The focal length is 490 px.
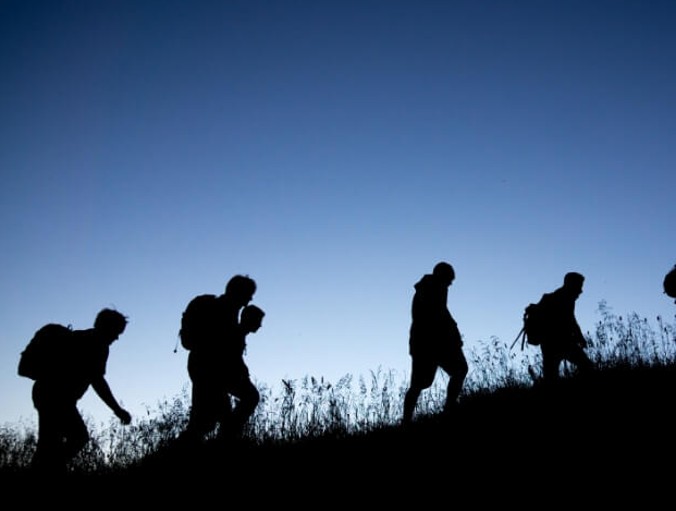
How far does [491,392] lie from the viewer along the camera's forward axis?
6436 mm

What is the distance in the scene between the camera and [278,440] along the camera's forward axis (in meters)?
5.37

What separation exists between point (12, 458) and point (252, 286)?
150 inches

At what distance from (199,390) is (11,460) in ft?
10.5

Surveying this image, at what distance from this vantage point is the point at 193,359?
4465mm

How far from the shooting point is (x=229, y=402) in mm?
4546

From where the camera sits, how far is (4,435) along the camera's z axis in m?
7.10

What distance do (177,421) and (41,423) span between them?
2.29 m

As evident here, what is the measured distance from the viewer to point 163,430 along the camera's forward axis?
6398 mm

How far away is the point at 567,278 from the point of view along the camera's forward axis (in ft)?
20.0

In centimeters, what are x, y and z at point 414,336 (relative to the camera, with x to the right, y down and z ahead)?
(85, 90, 534)

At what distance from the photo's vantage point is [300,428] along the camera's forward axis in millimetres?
5685

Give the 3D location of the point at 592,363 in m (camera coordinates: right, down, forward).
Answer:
(3.44, 1.47, 6.34)

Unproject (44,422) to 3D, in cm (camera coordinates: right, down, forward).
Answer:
(-243, 141, 440)

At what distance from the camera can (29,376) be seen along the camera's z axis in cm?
444
